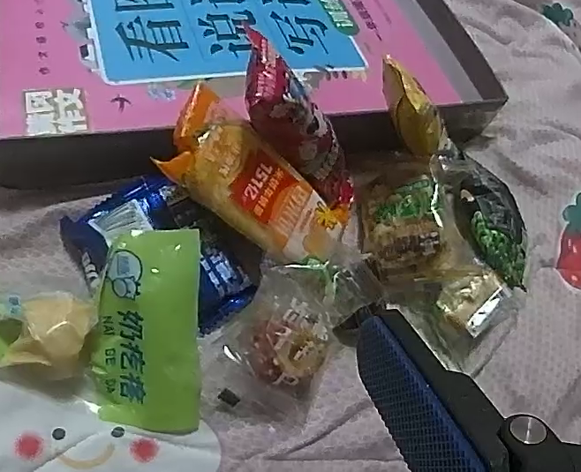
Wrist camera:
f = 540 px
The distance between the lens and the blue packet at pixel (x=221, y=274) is 8.9 in.
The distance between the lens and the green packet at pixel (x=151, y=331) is 7.7 in.
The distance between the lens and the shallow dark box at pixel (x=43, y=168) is 8.7 in.
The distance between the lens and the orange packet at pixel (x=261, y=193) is 8.8 in.
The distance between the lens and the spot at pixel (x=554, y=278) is 11.7 in.
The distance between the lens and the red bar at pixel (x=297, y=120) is 8.8 in.
